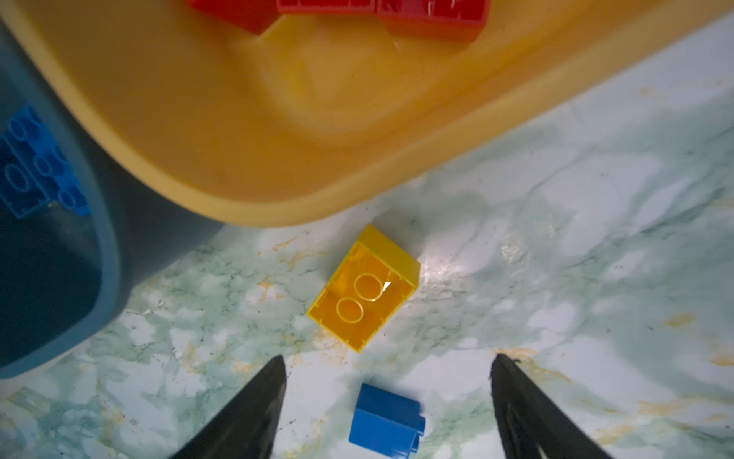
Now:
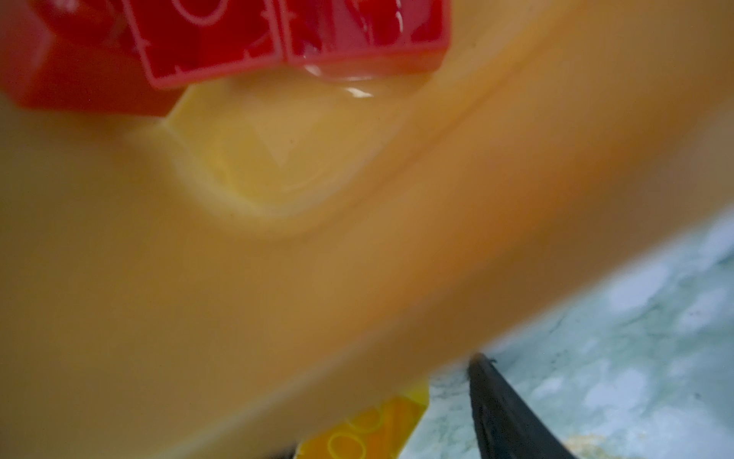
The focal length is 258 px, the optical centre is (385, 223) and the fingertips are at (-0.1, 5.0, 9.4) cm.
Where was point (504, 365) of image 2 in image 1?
[476, 282]
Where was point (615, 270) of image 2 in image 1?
[569, 224]
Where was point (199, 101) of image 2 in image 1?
[286, 29]
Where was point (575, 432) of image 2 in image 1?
[516, 344]
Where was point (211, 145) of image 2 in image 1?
[290, 65]
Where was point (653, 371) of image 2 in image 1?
[581, 307]
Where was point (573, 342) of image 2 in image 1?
[529, 273]
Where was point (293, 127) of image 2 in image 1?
[356, 64]
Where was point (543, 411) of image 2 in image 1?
[496, 325]
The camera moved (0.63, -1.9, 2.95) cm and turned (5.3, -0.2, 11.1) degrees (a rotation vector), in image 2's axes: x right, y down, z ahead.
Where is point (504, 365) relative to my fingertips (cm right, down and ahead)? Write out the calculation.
Match in image 1: (476, 282)
Lens distortion: small
Corrected for the turn = (476, 282) rotated by (-5.3, 0.2, -11.1) degrees = (491, 288)
Parallax in y = 288 - 365 = -77 px
Pixels from centre = 288 - 223 = 65 px
Depth = (focal length * move down - pixels from centre * move ahead) / parallax = (258 * (-1.9) - 65 * 2.95) / (-77) = (-490.2 - 191.75) / (-77) = -681.95 / (-77) = 8.9 cm
Right of the camera ≈ 4.1 cm
Down from the camera ≈ 4.6 cm
Offset = (right, down, depth) - fingertips = (4.1, 4.6, 8.9) - (-0.1, 5.0, 9.4) = (4.2, -0.4, -0.5) cm
Between the fingers? maybe
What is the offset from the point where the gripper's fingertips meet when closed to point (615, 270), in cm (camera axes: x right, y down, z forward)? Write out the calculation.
Match in image 1: (569, 224)
Lens distortion: small
Corrected for the turn = (569, 224) rotated by (-5.3, 0.2, -11.1) degrees = (569, 212)
Parallax in y = 212 - 270 = -58 px
Pixels from centre = 212 - 223 = -11 px
Depth = (focal length * move down - pixels from centre * move ahead) / parallax = (258 * (-1.9) - (-11) * 2.95) / (-58) = (-490.2 - (-32.45)) / (-58) = -457.75 / (-58) = 7.9 cm
Right of the camera = (x - centre x) * depth / focal length = (615 - 385) * 7.9 / 258 = 7.0 cm
Down from the camera = (y - centre y) * depth / focal length = (270 - 223) * 7.9 / 258 = 1.4 cm
Offset = (right, down, depth) - fingertips = (7.0, 1.4, 7.9) - (-0.1, 5.0, 9.4) = (7.1, -3.6, -1.5) cm
Between the fingers? no
